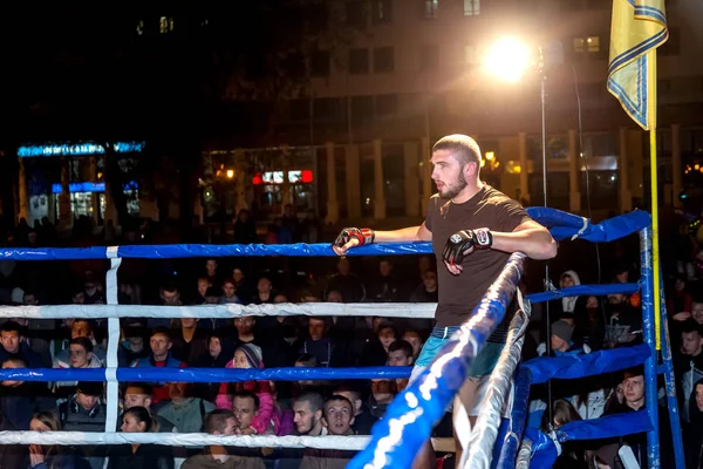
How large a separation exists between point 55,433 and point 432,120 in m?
33.3

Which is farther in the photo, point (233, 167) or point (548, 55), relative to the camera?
point (233, 167)

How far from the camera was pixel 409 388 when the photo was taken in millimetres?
1441

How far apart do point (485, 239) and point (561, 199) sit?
35.5m

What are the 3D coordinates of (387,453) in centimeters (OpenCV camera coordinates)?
(5, 33, 126)

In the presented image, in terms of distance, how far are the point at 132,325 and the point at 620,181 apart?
30212mm

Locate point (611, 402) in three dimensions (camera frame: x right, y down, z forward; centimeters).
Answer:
(183, 118, 580)

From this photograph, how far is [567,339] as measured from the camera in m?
7.41

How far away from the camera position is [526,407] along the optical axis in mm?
3041

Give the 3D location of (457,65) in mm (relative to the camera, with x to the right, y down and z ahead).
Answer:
(4948, -7901, 38438)

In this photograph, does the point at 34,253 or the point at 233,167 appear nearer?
the point at 34,253

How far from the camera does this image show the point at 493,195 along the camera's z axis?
12.2 ft

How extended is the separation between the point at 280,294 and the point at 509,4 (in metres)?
32.8

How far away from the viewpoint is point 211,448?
17.7 feet

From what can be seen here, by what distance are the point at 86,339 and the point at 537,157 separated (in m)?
32.5

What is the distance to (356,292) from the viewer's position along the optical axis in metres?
11.3

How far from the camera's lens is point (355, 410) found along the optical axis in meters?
6.06

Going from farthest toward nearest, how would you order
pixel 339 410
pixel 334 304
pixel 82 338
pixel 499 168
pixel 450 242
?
1. pixel 499 168
2. pixel 82 338
3. pixel 339 410
4. pixel 334 304
5. pixel 450 242

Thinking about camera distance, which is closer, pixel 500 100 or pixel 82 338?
pixel 82 338

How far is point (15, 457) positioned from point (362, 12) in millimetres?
34654

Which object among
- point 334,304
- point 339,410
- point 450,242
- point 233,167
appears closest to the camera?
point 450,242

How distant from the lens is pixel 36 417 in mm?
5887

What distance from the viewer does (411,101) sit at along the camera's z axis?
37.9 metres
